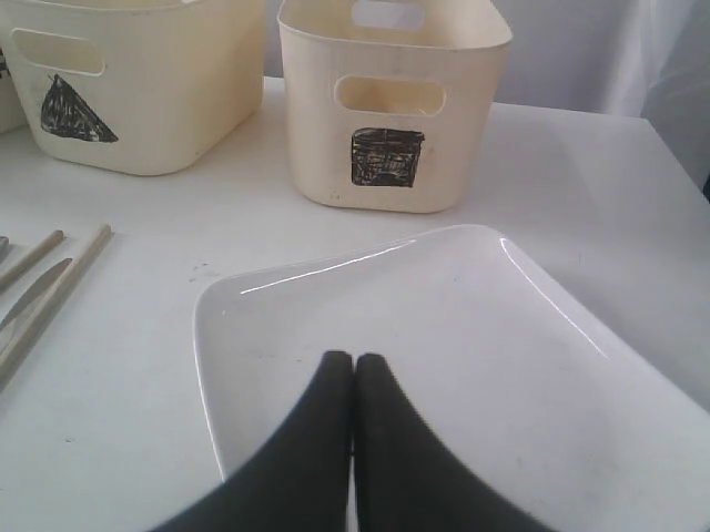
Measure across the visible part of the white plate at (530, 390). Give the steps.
Actual size ≈ 29.9 cm
Edge pixels: (195, 322), (701, 409)
Size in pixels = √((701 - 195)² + (409 - 322)²) = 513 px
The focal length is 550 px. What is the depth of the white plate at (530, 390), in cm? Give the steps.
Depth = focal length · actual size / size in pixels = 550 · 29.9 / 513 = 32.1 cm
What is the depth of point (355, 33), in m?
0.617
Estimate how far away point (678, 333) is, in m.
0.368
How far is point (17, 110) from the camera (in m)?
0.560
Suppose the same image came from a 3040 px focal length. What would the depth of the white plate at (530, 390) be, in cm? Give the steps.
Depth = focal length · actual size / size in pixels = 3040 · 29.9 / 513 = 177.2 cm
